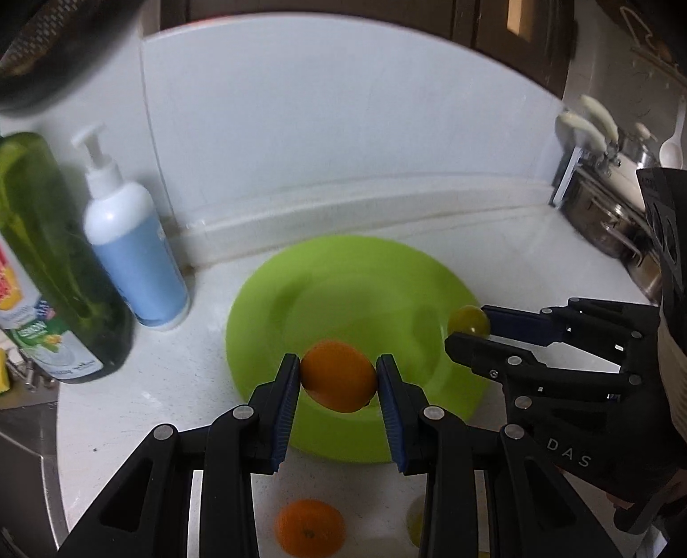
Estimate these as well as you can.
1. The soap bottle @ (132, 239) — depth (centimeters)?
14.5 cm.
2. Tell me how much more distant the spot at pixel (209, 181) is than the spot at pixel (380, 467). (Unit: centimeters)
8.2 cm.
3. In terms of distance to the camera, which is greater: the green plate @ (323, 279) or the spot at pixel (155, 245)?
The green plate @ (323, 279).
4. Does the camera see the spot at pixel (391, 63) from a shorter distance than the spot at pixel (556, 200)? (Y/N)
Y.
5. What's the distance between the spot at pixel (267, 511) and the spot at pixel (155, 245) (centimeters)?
20.2 cm.
